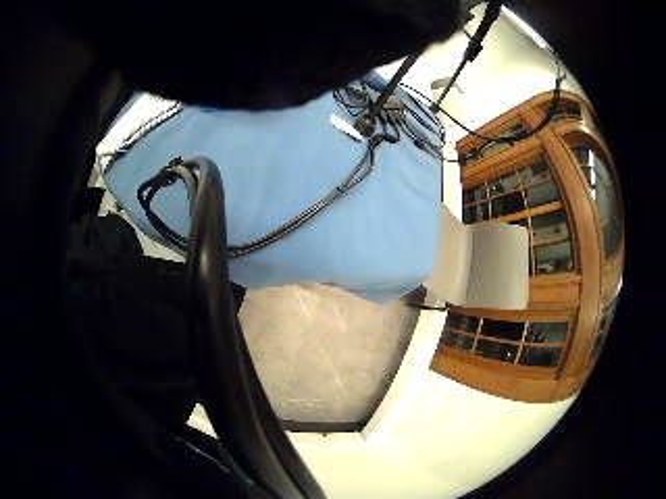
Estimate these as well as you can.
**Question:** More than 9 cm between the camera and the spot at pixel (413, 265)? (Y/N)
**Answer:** Y

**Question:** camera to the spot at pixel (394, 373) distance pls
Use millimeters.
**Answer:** around 797 mm

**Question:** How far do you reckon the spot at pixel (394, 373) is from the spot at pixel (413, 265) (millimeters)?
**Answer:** around 1070 mm

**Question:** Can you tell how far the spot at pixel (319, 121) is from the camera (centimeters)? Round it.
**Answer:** around 19 cm

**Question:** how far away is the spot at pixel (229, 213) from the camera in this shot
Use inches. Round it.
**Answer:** around 6 in

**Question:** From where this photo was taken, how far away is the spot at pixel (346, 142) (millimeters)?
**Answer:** around 200 mm

